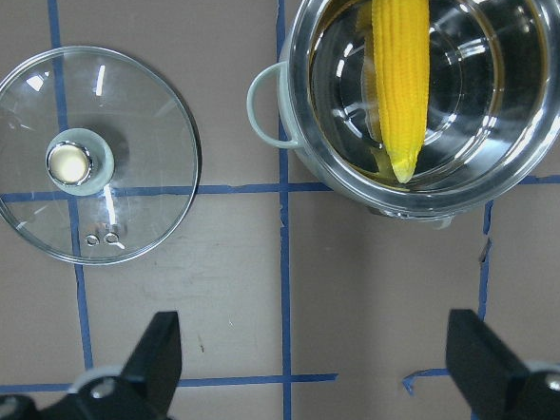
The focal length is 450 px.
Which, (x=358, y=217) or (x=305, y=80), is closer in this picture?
(x=305, y=80)

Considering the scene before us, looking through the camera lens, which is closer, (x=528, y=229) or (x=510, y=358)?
(x=510, y=358)

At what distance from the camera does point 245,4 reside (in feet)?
1.55

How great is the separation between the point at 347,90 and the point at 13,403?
0.42 metres

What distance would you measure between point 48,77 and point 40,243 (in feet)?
0.61

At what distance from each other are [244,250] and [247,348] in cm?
12.2

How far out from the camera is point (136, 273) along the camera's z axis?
1.701ft

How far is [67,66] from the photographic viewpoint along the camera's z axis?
0.48 m

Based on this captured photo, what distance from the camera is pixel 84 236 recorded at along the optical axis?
1.669 feet

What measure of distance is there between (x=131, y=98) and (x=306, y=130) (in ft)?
0.74

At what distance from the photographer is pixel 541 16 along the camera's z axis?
0.36m

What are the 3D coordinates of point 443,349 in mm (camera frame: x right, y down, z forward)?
(202, 172, 547)

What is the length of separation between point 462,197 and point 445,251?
159mm

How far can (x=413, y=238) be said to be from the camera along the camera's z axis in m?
0.52

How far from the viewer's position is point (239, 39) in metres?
0.48

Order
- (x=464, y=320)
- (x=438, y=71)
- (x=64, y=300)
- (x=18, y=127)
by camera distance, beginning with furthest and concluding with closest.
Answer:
1. (x=64, y=300)
2. (x=18, y=127)
3. (x=438, y=71)
4. (x=464, y=320)

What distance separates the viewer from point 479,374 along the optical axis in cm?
12.0

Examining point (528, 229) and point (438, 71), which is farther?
point (528, 229)

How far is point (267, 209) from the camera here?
1.677 ft

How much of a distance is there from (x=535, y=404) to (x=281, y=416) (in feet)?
1.69

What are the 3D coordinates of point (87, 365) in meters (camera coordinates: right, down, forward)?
(-0.232, 0.188, 0.535)

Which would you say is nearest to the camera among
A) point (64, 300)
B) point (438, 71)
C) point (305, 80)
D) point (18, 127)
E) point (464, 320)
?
point (464, 320)

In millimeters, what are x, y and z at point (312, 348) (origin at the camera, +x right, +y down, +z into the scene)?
(39, 169, 541)
